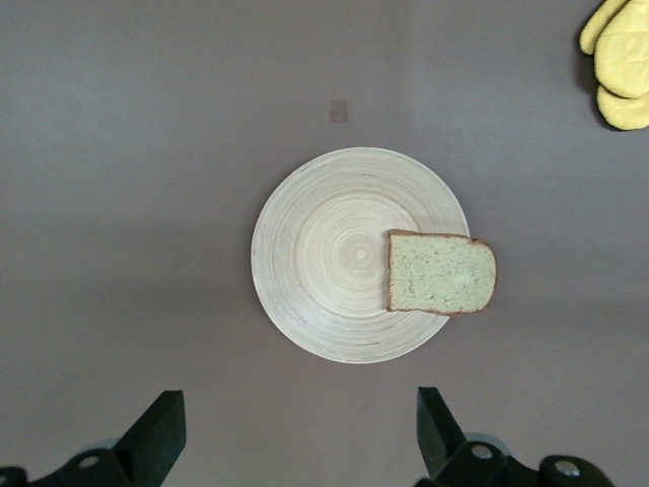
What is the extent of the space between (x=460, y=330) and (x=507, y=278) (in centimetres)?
10.4

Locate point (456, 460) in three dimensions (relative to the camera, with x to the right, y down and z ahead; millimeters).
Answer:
(34, 55, 102)

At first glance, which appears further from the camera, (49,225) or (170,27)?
(49,225)

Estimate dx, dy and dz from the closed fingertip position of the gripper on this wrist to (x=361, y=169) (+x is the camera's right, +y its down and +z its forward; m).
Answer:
(0.055, -0.166, 0.361)

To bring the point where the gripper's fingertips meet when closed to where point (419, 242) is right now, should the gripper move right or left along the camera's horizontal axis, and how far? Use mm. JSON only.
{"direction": "right", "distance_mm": 134}

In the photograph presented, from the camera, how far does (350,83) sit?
0.53 m

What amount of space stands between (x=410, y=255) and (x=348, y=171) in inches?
5.55

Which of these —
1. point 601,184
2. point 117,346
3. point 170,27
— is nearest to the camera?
point 170,27

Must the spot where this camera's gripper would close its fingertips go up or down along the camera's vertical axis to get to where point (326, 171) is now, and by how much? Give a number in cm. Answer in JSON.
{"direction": "up", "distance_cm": 16.3}

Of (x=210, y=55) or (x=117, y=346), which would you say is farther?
(x=117, y=346)

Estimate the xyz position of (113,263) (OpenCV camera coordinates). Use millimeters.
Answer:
(-316, 23, 575)

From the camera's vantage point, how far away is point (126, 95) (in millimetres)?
532

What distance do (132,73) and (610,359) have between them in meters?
0.82

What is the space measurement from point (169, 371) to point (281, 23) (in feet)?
1.74

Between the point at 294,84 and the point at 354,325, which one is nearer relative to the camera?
the point at 294,84

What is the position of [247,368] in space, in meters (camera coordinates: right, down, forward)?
(-0.124, 0.187, 0.608)

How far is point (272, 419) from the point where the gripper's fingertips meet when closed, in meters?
0.51

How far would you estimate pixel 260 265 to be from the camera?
21.26 inches

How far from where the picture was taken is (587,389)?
2.017 feet

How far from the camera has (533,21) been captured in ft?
1.70

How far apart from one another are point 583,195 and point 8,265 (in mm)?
844

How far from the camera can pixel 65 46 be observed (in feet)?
1.71

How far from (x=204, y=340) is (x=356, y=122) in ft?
1.29

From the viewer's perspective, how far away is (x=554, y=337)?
0.60 meters

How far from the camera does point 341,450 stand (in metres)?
0.63

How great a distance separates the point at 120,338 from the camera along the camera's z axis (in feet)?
1.96

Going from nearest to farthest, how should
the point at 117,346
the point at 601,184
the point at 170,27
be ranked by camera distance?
the point at 170,27
the point at 601,184
the point at 117,346
